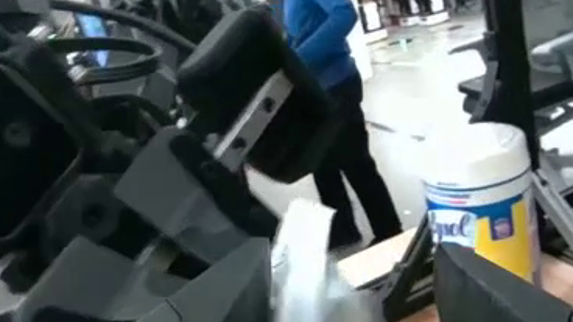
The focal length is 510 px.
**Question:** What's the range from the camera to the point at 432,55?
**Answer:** The camera is separated from the point at 432,55 by 5.014 metres.

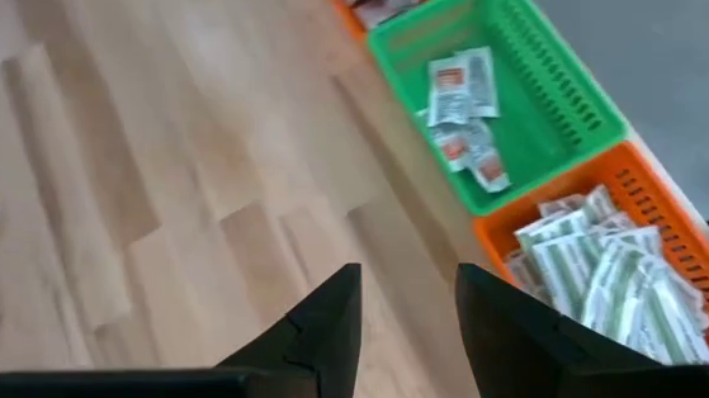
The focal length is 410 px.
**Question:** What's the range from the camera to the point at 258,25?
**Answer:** The camera is separated from the point at 258,25 by 0.376 metres.

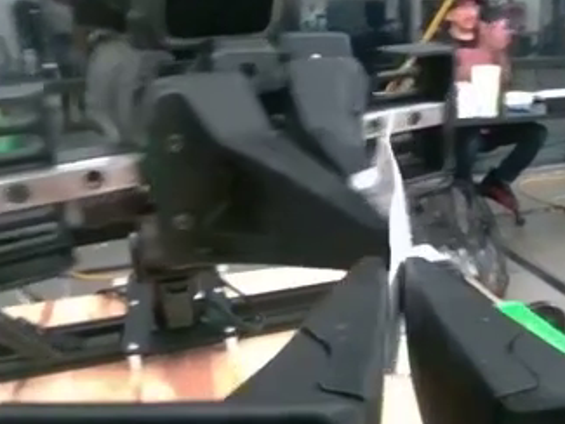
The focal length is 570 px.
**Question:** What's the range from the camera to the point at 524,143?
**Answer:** The camera is separated from the point at 524,143 by 2.654 metres.

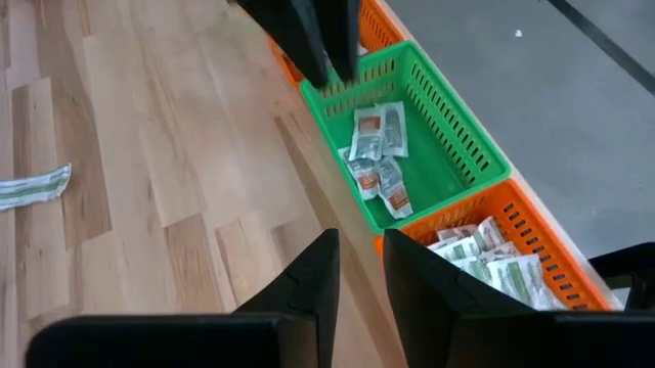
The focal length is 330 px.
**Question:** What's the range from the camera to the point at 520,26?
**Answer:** The camera is separated from the point at 520,26 by 1.495 metres.

